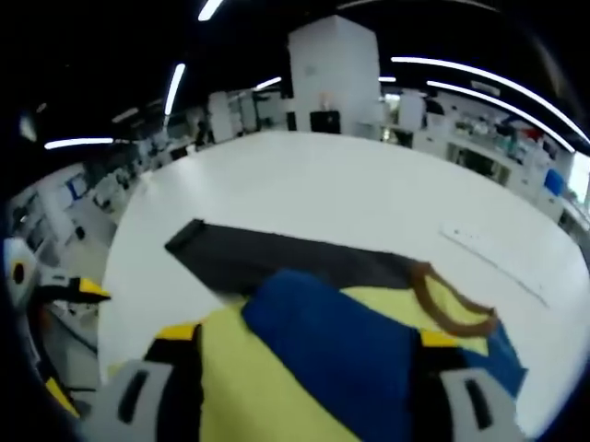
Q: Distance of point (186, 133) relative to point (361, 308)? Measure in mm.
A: approx. 5660 mm
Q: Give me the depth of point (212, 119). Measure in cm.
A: approx. 411.7 cm
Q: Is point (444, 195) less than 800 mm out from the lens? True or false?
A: true
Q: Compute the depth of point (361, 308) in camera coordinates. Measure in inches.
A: approx. 6.8 in
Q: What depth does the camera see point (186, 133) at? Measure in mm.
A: approx. 3921 mm
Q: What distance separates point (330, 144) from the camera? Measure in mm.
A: approx. 815 mm
